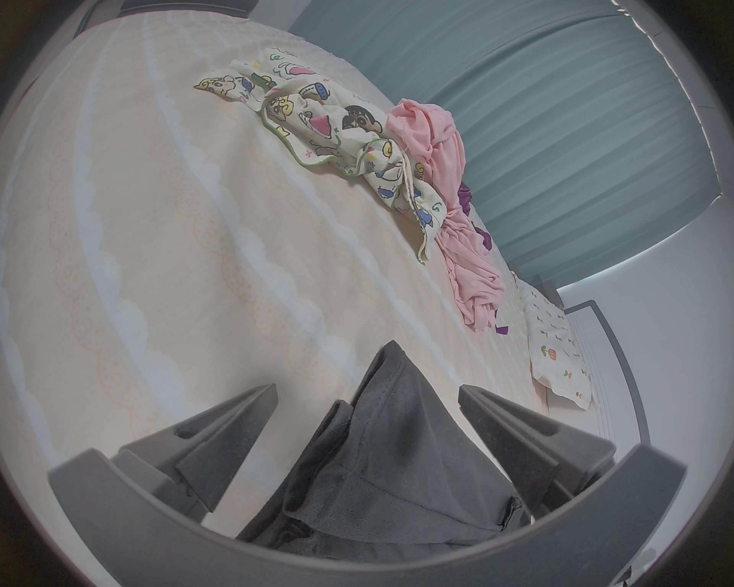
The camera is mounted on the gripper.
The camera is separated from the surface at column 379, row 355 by one hundred forty-two millimetres.
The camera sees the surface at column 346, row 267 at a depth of one hundred fifty-two millimetres.
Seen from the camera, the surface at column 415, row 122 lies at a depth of one hundred seventy-eight millimetres.
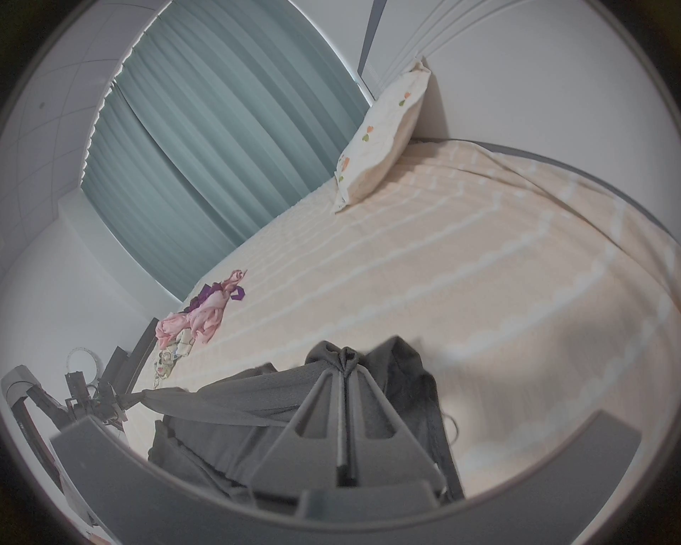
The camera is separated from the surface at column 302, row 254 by four hundred twenty-eight millimetres.
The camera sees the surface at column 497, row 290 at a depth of one hundred thirty-five millimetres.
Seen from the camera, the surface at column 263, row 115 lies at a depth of one thousand sixteen millimetres.
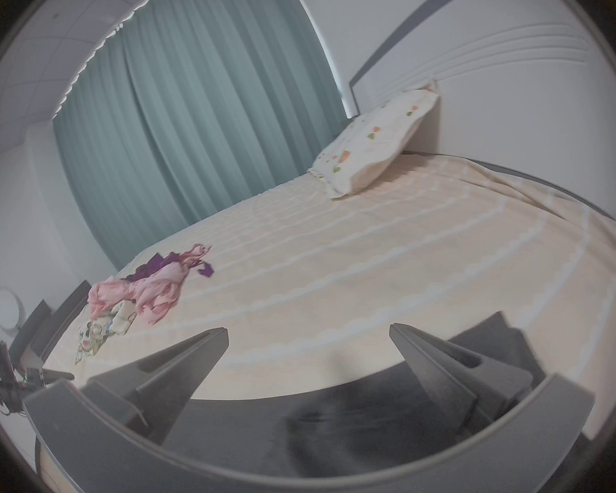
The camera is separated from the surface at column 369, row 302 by one hundred eighty millimetres.
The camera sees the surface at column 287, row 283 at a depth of two hundred fifty-five millimetres.
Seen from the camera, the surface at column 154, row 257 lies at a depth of four hundred ninety millimetres.
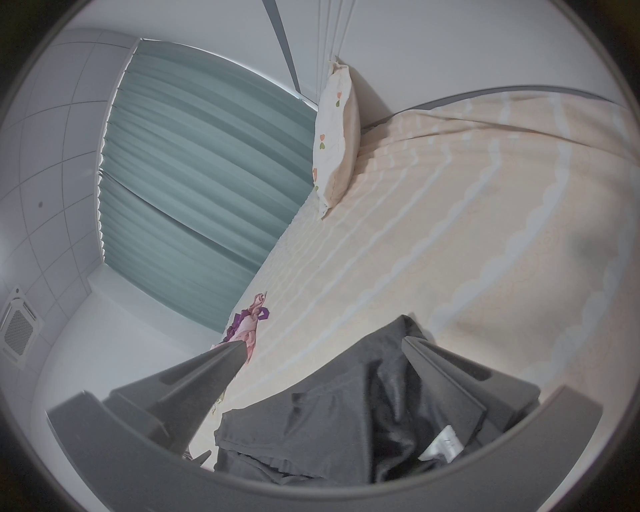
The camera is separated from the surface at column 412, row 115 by two hundred ninety-five millimetres.
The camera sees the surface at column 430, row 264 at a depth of one hundred fifty-two millimetres.
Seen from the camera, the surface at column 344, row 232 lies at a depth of three hundred fifty-one millimetres.
